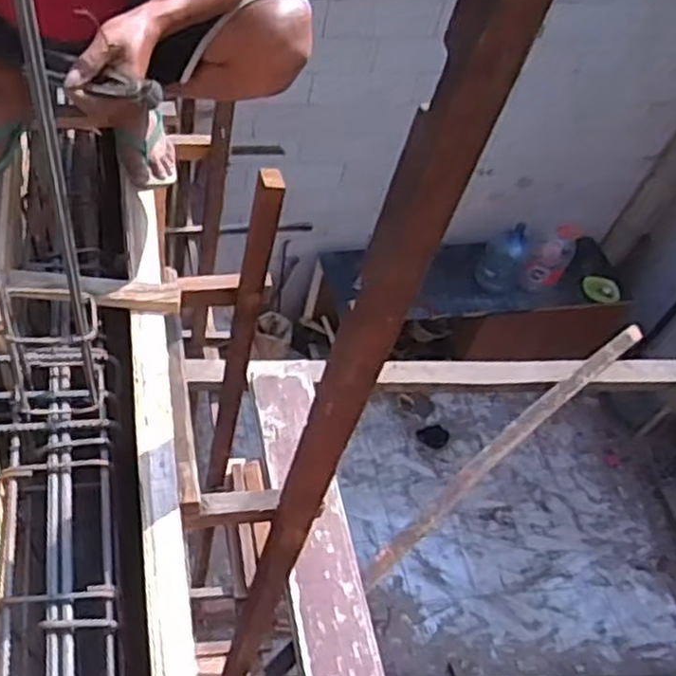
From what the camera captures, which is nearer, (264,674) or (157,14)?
(157,14)

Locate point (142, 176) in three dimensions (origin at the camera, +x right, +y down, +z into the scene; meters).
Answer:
(-0.326, -0.267, 1.218)

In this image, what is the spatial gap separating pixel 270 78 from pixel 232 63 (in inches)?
2.18

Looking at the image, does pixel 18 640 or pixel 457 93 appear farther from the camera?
pixel 18 640

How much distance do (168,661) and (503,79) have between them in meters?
0.674

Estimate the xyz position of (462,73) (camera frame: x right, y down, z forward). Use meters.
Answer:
(0.110, -0.248, 0.749)

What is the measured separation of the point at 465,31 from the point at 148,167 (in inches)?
25.90

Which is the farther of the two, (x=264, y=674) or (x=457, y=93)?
(x=264, y=674)

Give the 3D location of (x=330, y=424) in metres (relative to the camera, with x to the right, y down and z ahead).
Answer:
(-0.017, 0.134, 1.175)

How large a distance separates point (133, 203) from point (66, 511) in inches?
20.94

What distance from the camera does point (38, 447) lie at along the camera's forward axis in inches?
37.86

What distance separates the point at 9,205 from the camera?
120.3cm

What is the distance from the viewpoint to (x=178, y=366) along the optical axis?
5.305ft

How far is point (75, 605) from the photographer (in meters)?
0.831

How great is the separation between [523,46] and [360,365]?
481 mm

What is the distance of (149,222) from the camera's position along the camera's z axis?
1.181m

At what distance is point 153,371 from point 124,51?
0.413m

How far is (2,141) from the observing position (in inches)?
46.35

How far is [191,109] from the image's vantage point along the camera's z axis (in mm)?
2763

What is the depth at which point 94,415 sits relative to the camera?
995 millimetres

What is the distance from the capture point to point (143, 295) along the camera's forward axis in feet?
3.481

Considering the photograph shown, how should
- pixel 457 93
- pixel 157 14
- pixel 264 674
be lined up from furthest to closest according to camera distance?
pixel 264 674, pixel 157 14, pixel 457 93

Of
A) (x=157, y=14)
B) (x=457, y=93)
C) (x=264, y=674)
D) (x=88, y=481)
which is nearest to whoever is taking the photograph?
(x=457, y=93)
